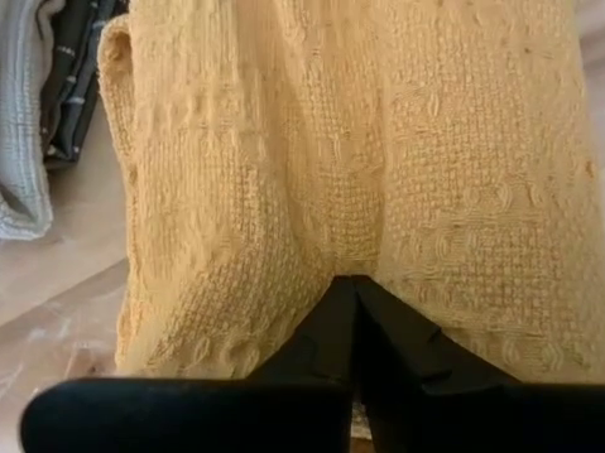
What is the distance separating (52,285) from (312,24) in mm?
115

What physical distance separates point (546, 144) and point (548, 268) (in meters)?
0.03

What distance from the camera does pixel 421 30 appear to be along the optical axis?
10.0 centimetres

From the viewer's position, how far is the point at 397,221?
98mm

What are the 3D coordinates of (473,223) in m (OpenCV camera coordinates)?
(0.038, -0.001, 0.090)

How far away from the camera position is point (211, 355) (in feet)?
0.30

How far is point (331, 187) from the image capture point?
0.10 metres

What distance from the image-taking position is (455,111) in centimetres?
9.5

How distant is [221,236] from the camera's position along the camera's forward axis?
93 mm

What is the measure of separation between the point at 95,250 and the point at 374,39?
0.11 meters

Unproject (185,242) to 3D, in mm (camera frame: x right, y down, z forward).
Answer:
(-28, 4, 97)

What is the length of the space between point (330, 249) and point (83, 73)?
0.11 metres

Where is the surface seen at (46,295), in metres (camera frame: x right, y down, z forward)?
(-0.085, 0.023, 0.134)

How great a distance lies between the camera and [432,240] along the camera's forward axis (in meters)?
0.09

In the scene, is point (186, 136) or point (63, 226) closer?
point (186, 136)

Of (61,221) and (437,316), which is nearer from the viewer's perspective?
(437,316)

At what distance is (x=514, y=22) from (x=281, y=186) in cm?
6.8

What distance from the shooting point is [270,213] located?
95 millimetres

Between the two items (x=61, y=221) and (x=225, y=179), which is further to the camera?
(x=61, y=221)

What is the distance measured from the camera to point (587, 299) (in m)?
0.09

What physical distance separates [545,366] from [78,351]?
0.13 metres
